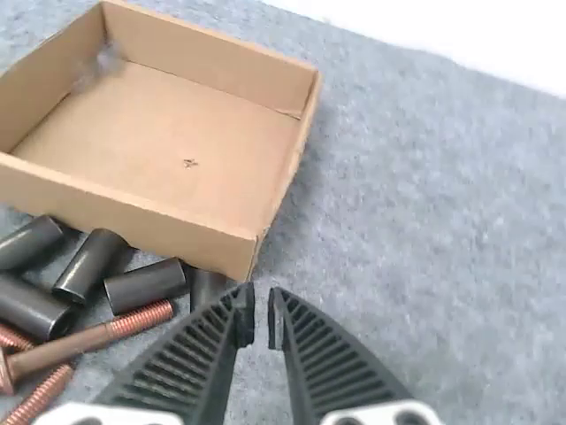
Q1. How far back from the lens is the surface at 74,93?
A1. 0.289 meters.

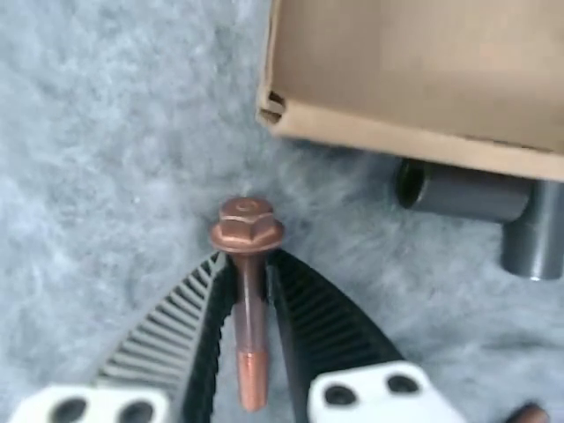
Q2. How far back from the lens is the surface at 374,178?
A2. 0.120 meters.

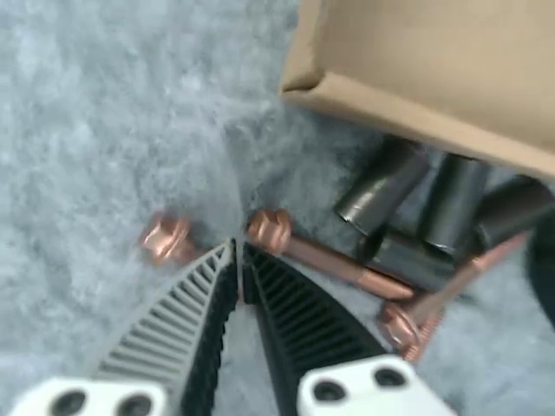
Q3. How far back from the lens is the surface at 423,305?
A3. 0.148 meters.

